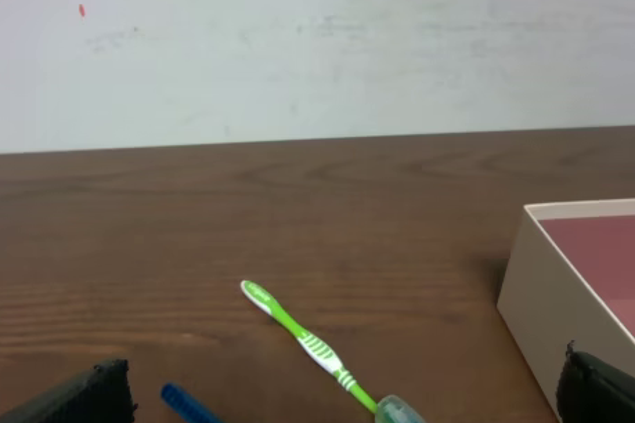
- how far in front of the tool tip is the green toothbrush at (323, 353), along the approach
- 154 mm
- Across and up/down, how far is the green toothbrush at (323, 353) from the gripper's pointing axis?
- left 8 mm, then down 134 mm
